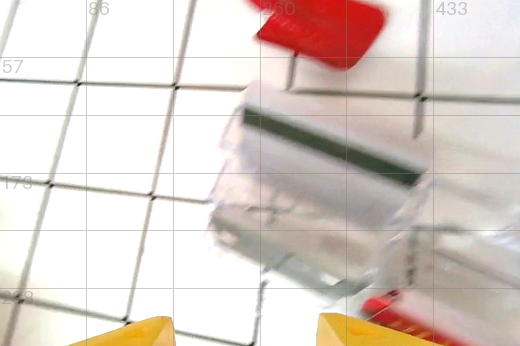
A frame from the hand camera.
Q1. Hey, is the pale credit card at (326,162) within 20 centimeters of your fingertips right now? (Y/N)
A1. Y

